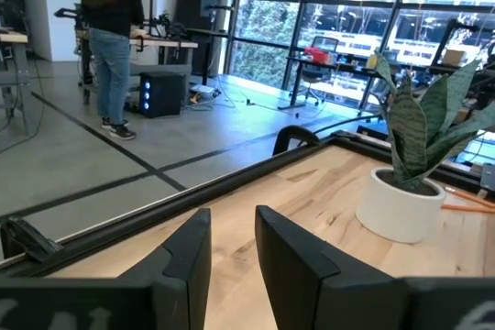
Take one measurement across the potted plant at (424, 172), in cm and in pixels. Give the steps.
Physical size ≈ 22.1 cm
Edge pixels: (416, 241), (436, 79)
Size in pixels = √((436 − 416)² + (241 − 79)²) = 163 px
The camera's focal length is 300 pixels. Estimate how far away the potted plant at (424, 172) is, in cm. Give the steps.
Distance = focal length × physical size / size in pixels = 300 × 22.1 / 163 = 40.7 cm
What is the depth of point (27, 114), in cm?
284.3
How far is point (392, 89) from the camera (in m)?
0.408
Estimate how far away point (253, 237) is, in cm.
38.9
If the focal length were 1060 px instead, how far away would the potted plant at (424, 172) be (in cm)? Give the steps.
Distance = focal length × physical size / size in pixels = 1060 × 22.1 / 163 = 143.7 cm
